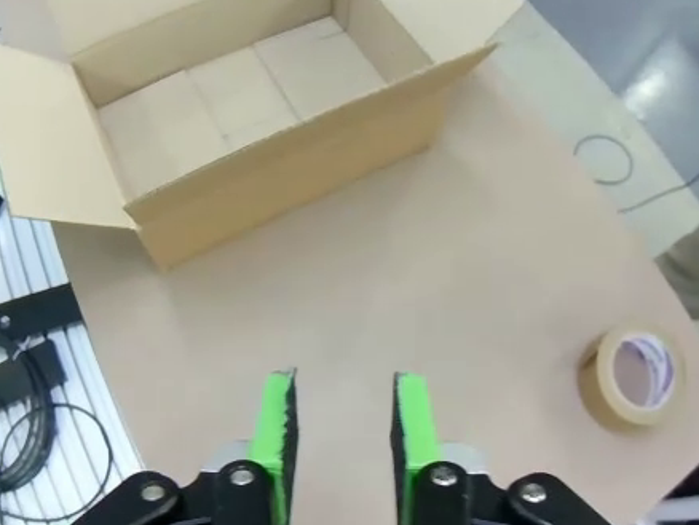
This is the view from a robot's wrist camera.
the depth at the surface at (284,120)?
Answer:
673 millimetres
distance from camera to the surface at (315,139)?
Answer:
509 millimetres
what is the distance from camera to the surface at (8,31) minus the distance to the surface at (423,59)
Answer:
120 millimetres
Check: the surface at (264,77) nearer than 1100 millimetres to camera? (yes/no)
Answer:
yes
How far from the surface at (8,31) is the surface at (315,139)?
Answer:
585 millimetres
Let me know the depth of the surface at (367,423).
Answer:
541 millimetres
